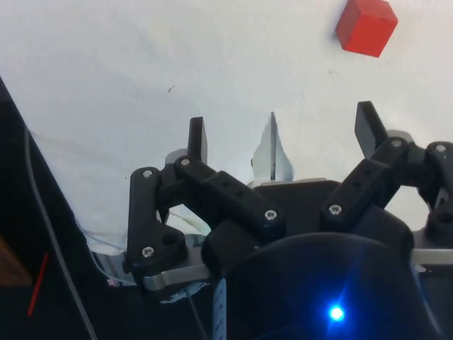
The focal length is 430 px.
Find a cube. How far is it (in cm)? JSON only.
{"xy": [366, 26], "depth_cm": 49.9}
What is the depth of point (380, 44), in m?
0.518
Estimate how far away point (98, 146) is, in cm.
70.6
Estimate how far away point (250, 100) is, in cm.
63.8
